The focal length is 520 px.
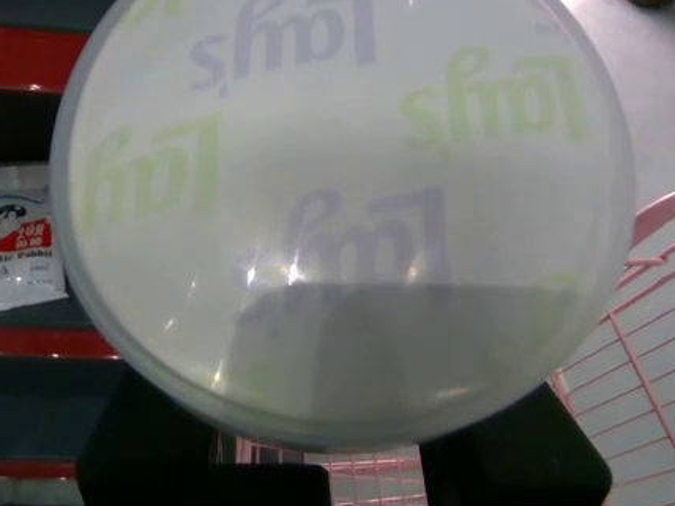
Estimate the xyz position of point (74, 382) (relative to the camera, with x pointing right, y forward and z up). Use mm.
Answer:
(-517, 956, -256)

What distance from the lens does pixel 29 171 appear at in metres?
0.687

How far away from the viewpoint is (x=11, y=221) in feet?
2.112

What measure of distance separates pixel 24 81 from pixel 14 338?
0.413 m

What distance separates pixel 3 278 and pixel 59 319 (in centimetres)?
9.0

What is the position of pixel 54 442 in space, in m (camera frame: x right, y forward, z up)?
(-0.524, 0.895, -0.352)

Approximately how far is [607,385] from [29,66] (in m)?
1.494

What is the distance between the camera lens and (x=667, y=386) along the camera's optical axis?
1.488 m

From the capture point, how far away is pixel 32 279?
0.623m

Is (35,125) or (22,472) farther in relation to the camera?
(22,472)

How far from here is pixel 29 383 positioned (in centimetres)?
93.5

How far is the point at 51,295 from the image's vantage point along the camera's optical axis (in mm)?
628

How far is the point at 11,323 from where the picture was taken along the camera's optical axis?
23.88 inches

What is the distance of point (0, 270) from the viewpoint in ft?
2.020

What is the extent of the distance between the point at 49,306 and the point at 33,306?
19 millimetres

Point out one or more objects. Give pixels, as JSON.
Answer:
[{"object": "clear lid", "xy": [343, 194]}]
